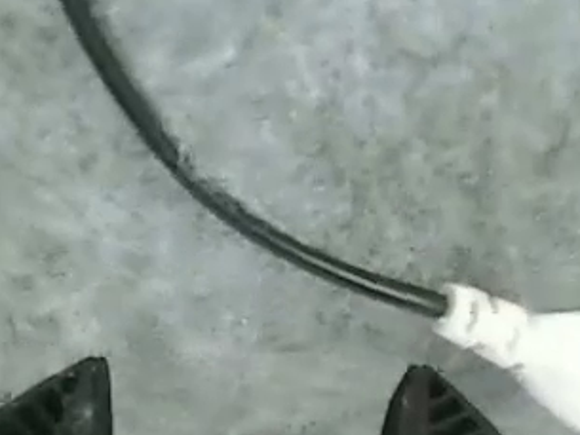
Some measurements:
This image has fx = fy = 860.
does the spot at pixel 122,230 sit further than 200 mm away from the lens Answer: nope
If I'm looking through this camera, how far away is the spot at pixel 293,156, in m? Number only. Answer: 0.130
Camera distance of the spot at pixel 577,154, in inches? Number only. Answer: 5.4
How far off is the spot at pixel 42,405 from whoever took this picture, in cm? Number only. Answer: 11.0
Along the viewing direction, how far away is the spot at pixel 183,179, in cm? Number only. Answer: 12.8
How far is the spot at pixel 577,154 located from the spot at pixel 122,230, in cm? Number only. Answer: 7.0
